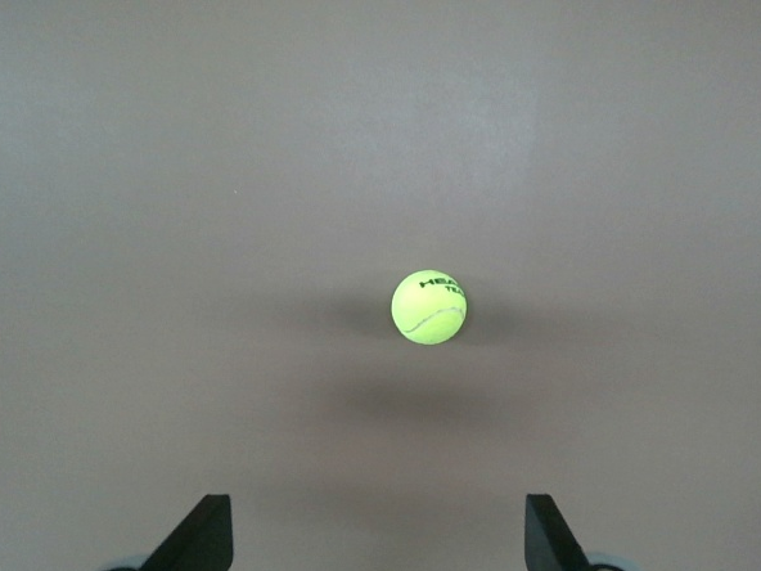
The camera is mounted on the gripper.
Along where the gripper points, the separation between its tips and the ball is 10 inches.
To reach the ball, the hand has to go right.
